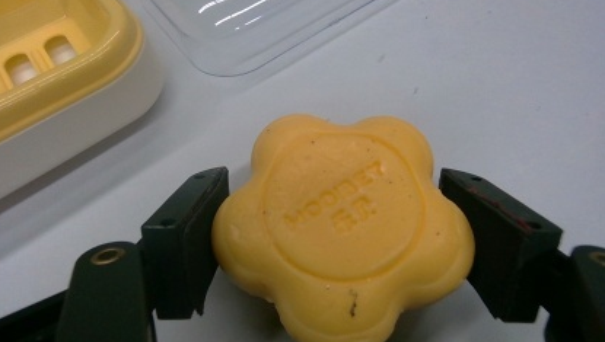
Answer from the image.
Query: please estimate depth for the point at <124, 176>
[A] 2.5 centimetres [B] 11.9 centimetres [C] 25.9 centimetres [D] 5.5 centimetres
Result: B
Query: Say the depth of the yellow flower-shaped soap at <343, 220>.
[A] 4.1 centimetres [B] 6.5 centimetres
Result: B
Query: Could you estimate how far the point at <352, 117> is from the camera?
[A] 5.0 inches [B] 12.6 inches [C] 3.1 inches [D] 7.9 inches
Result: A
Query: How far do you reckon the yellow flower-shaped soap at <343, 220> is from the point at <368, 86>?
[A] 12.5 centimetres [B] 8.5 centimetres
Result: B
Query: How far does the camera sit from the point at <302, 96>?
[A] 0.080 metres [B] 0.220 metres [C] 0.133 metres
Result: C
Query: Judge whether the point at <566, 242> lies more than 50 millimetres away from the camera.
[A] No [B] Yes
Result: B
